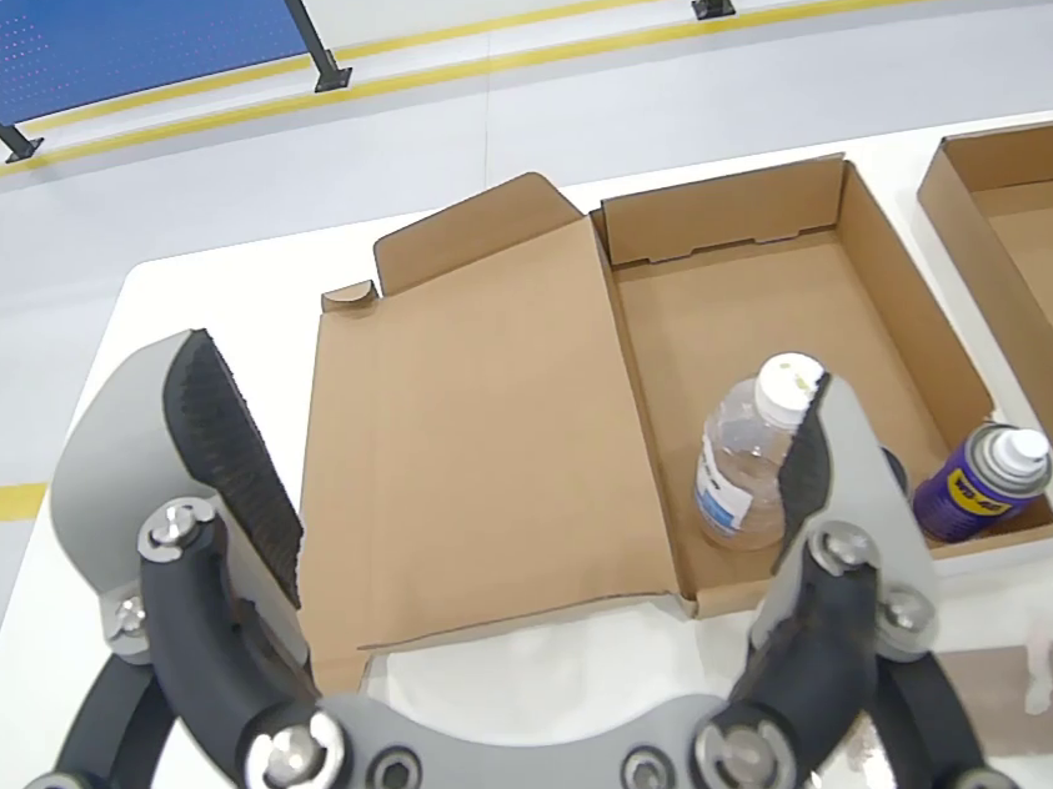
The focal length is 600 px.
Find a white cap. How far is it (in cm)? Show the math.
Pixel: (787, 385)
Edges: (769, 425), (798, 353)
Apparent size = √((798 - 769)² + (425 - 353)²) = 78 px
Physical size ≈ 3.6 cm
Depth = focal length × physical size / apparent size = 600 × 3.6 / 78 = 27.7 cm
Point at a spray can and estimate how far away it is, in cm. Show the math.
Pixel: (998, 472)
Edges: (957, 448), (1008, 514)
Apparent size = √((1008 - 957)² + (514 - 448)²) = 83 px
Physical size ≈ 4.3 cm
Depth = focal length × physical size / apparent size = 600 × 4.3 / 83 = 31.1 cm
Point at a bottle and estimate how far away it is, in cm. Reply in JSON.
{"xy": [748, 435], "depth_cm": 29.4}
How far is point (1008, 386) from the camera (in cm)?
43.1
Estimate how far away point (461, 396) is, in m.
0.46
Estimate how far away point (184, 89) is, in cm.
239.1
